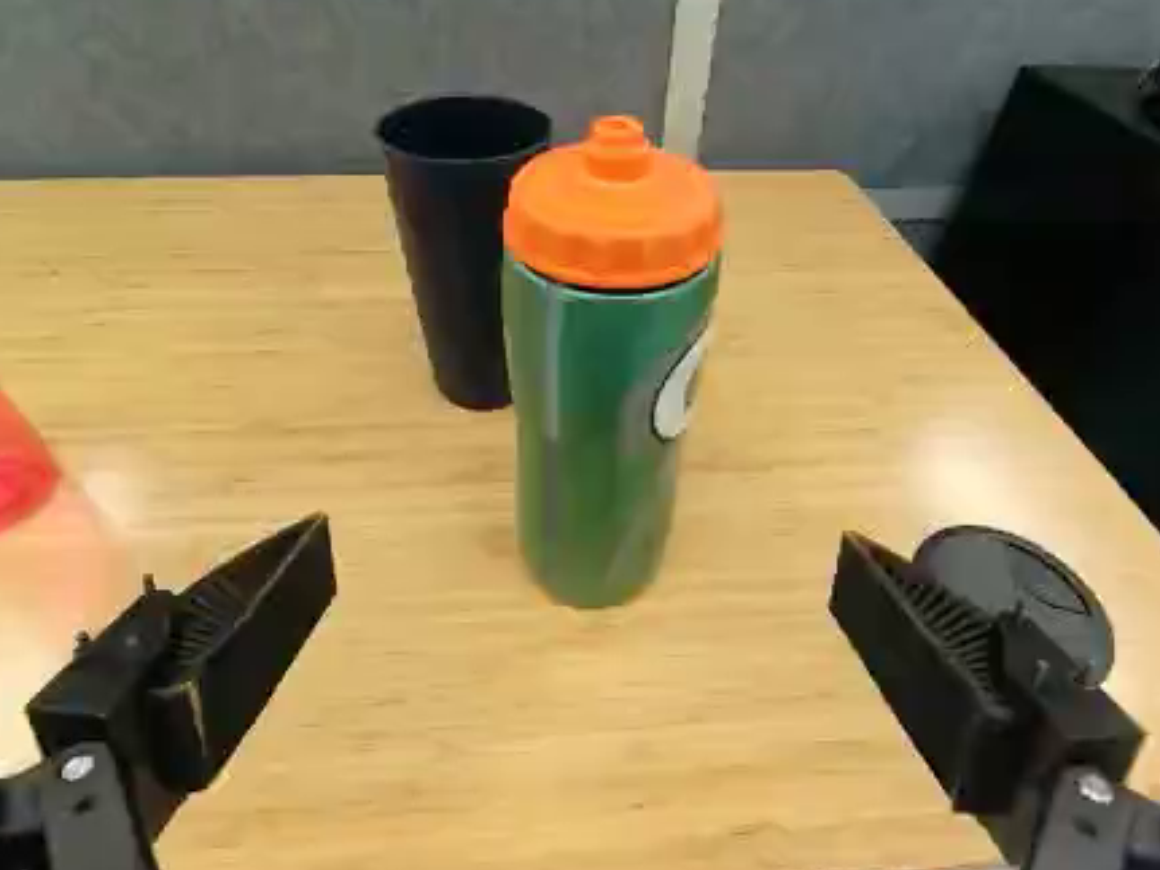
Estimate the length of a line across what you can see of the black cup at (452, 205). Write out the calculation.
True size ≈ 14.2 cm
Endpoints: (429, 356), (469, 97)
Apparent size = √((469 - 429)² + (356 - 97)²) = 262 px
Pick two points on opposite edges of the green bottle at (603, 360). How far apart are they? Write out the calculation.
True size ≈ 6.4 cm
Endpoints: (510, 360), (701, 360)
Apparent size = 701 - 510 = 191 px
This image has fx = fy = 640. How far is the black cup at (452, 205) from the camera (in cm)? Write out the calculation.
Distance = focal length · true size / apparent size = 640 · 14.2 / 262 = 34.7 cm
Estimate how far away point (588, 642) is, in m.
0.294
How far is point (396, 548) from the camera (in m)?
0.327
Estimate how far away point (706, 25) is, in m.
0.611
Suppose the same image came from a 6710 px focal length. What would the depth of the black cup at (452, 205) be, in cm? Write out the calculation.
Distance = focal length · true size / apparent size = 6710 · 14.2 / 262 = 363.7 cm
